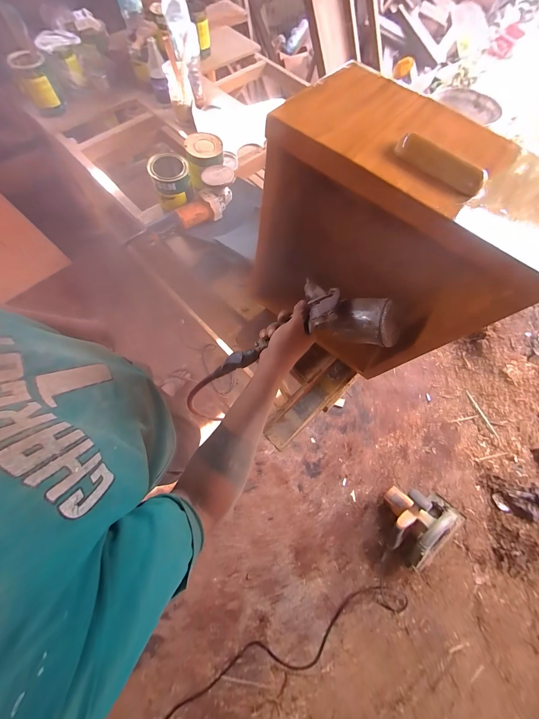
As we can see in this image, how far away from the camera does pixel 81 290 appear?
1635 mm

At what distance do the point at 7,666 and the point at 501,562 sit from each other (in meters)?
1.589

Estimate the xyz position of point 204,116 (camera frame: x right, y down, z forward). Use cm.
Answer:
(-24.8, -92.0, 90.3)

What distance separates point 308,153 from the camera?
0.876 feet

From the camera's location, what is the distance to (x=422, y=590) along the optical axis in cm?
109.1

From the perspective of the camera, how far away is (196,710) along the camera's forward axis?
1018 mm

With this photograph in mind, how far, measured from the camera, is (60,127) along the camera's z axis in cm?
86.7

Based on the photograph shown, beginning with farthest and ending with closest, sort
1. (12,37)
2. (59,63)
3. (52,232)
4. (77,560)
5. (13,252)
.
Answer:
(52,232), (13,252), (12,37), (59,63), (77,560)

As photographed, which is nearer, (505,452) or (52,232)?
(505,452)

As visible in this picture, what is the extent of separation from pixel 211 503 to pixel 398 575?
1.144m

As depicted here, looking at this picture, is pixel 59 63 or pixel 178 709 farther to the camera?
pixel 178 709

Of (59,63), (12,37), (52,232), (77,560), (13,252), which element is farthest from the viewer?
(52,232)

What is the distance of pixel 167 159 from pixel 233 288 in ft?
1.309

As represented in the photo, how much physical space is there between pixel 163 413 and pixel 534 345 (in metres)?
1.824

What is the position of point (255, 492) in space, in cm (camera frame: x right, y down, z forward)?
(-6.9, 59.5, 122.5)

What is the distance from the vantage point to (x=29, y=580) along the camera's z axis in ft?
0.578

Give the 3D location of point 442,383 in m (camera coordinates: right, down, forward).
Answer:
(0.954, 0.119, 1.449)

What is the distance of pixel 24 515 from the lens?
18.8 centimetres

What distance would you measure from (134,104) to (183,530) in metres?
1.397

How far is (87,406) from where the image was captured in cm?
31.4

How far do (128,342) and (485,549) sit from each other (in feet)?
6.630

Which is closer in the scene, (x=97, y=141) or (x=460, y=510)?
(x=97, y=141)

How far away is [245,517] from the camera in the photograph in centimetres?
119.4
